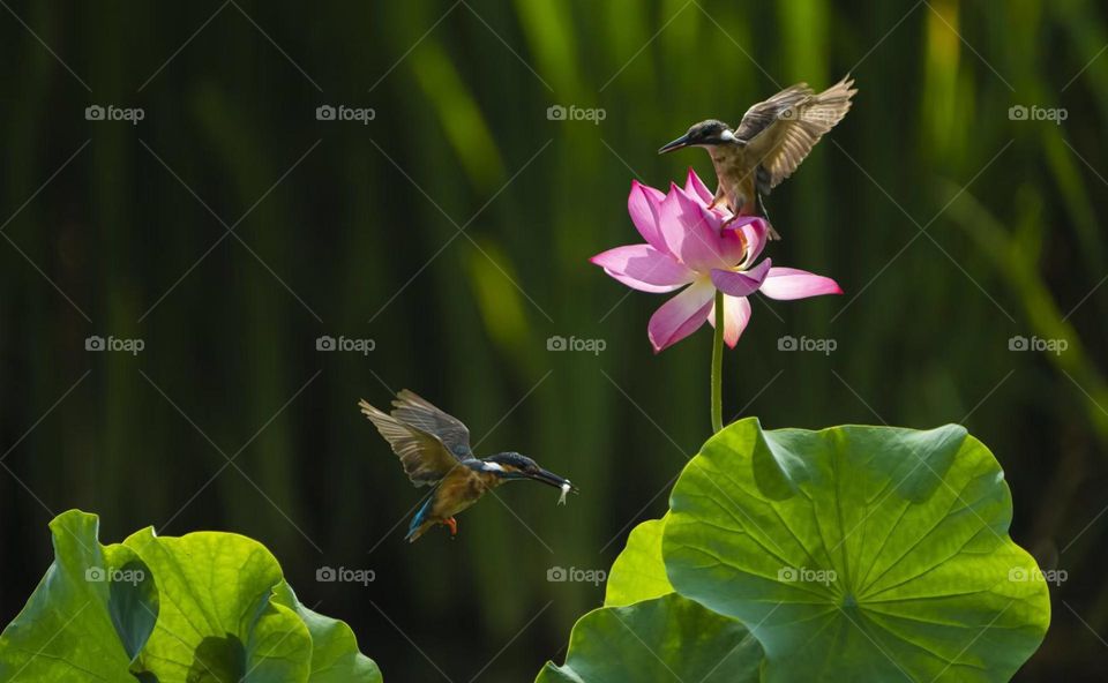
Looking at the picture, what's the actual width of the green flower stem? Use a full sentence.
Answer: The true width of the green flower stem is 1 centimetre.
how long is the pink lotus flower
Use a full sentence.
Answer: From one end to the other, the pink lotus flower is roughly 22 centimetres.
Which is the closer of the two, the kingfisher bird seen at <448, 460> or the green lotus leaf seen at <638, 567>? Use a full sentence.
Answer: Of the kingfisher bird seen at <448, 460> and the green lotus leaf seen at <638, 567>, the one in front from the camera's view is the kingfisher bird.
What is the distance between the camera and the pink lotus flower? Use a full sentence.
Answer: The distance from the camera to the pink lotus flower is 174 centimetres.
